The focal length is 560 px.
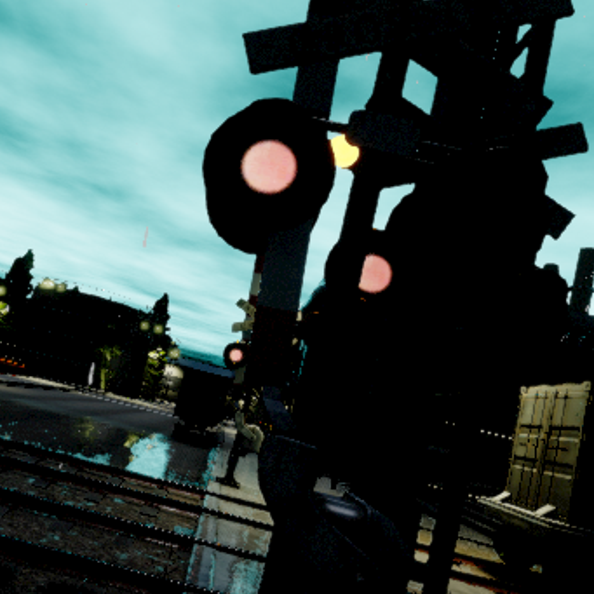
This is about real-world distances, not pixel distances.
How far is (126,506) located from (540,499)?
324 inches

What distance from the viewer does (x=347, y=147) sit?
142 inches

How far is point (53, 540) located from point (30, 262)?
76.5m

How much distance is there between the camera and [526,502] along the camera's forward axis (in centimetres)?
1220

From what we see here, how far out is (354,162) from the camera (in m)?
3.78

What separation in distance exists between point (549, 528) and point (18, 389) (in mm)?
33564

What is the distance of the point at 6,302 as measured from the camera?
7219 centimetres

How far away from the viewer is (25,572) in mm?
5209

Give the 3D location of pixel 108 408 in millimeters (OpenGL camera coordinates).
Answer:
(-14327, -8497, -39638)

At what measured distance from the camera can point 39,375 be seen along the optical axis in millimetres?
68901

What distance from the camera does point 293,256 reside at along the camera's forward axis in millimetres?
3421

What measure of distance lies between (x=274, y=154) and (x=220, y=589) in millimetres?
5110

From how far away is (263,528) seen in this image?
10.1 metres

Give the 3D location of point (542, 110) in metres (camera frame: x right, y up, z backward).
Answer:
(1.40, 1.08, -3.69)

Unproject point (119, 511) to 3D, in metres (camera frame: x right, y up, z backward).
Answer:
(-3.17, -3.81, -9.20)

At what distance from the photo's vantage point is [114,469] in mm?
11767

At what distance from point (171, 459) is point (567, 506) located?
41.6 ft
